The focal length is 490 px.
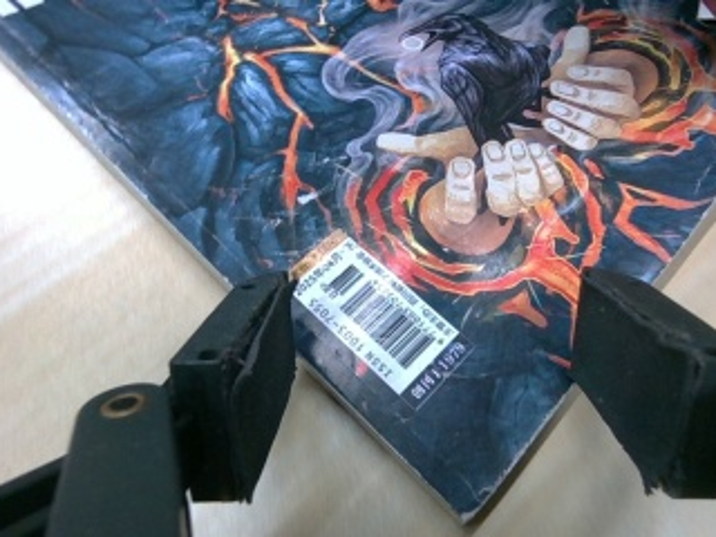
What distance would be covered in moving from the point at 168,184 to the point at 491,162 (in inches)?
3.39

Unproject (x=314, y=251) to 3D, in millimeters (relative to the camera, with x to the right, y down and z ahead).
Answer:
(-10, -4, 119)

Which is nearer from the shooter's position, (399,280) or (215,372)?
(215,372)

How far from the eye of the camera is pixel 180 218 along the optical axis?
0.13 metres

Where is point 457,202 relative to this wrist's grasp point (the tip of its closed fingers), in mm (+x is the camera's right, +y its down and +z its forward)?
(7, -25, 12)

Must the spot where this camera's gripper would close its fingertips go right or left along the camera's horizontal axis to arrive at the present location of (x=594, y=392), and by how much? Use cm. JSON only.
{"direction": "right", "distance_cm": 2.3}

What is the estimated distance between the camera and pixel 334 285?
0.11 m

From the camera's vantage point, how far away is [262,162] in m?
0.13

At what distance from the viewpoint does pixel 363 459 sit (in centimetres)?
10.3

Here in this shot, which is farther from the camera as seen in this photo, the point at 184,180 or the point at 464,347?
the point at 184,180

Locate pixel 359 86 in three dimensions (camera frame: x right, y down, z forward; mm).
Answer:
(1, -55, 148)

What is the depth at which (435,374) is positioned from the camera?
102 mm

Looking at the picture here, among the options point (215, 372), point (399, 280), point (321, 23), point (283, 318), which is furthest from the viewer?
point (321, 23)

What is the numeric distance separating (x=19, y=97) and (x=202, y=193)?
0.277 ft

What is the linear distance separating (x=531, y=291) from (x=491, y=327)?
0.044 ft

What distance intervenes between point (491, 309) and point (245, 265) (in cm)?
5.9

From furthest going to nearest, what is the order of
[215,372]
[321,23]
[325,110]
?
[321,23], [325,110], [215,372]

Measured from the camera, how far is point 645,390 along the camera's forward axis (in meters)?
0.07

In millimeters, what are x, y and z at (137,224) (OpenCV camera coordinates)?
(-59, -12, 136)

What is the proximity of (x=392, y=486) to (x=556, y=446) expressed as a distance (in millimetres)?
36

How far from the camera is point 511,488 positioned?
9.8cm

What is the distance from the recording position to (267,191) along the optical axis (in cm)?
12.9

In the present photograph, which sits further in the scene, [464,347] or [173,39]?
[173,39]

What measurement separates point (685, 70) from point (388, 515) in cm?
15.3

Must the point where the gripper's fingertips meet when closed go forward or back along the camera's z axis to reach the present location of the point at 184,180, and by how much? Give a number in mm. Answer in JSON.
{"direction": "forward", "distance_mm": 20}

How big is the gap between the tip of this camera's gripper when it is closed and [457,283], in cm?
0.6

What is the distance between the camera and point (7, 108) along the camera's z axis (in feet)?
0.53
